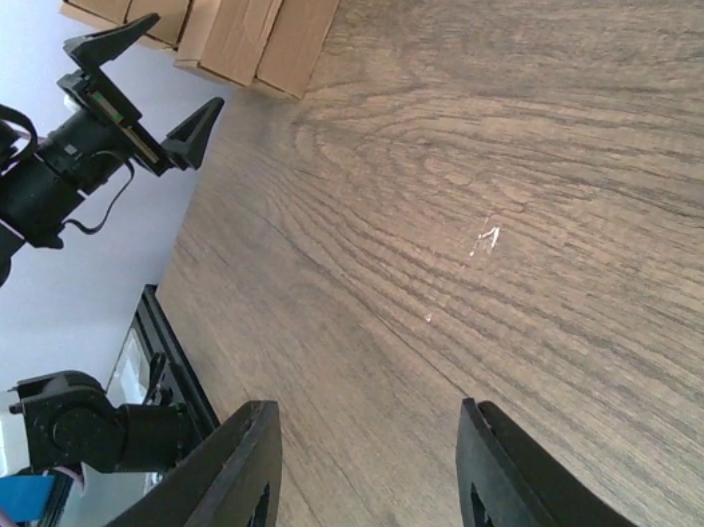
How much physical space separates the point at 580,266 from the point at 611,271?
0.01m

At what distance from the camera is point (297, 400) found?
0.40 m

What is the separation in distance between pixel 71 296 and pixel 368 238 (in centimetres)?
54.3

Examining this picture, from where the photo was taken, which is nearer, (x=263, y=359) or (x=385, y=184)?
(x=385, y=184)

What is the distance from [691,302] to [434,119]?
0.20 metres

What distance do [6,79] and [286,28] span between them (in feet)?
1.20

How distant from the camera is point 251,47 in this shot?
18.77 inches

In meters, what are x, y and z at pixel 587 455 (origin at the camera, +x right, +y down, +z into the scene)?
(0.101, 0.082, 0.223)

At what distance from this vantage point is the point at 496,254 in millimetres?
285

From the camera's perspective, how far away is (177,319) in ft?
2.11

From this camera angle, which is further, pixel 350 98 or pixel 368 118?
pixel 350 98

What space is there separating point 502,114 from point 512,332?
130 mm

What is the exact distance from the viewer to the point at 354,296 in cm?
37.5

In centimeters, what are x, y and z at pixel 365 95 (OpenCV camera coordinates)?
(1.1, -13.9, 42.6)

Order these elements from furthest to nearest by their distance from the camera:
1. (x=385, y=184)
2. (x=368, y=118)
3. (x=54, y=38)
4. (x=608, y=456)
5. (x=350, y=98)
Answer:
(x=54, y=38)
(x=350, y=98)
(x=368, y=118)
(x=385, y=184)
(x=608, y=456)

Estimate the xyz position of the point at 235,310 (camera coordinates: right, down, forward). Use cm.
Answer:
(-11.5, 4.6, 52.1)

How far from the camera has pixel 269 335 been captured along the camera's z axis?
0.46 meters

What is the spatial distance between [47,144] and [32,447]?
25.0 cm

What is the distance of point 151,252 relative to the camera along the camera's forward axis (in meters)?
0.77

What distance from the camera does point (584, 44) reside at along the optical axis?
0.27 meters

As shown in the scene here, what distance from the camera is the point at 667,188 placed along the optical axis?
220 millimetres

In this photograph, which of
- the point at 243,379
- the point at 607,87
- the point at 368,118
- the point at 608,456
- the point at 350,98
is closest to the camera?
the point at 608,456

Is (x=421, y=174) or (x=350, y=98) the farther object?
(x=350, y=98)
